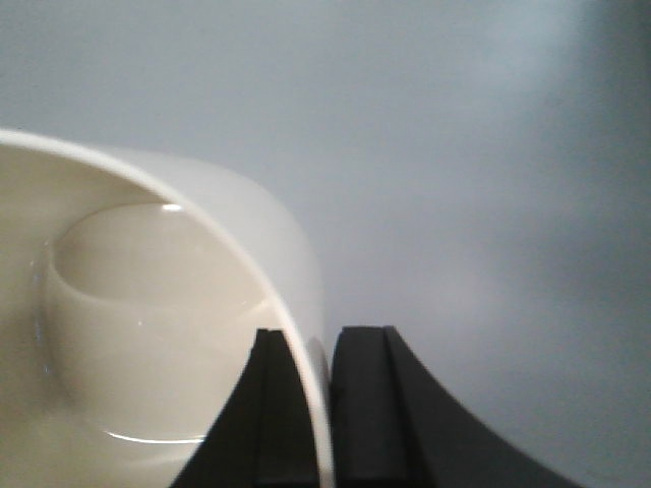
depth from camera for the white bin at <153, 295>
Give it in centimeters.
Roughly 16.7 cm
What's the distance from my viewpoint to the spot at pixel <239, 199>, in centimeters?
Roughly 30.6 cm
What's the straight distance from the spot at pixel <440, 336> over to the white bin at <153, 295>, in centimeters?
Roughly 104.3 cm
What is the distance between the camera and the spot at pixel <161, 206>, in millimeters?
Roughly 160 mm
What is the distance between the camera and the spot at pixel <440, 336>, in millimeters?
Roughly 1135 mm
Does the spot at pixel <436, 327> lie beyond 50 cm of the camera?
Yes
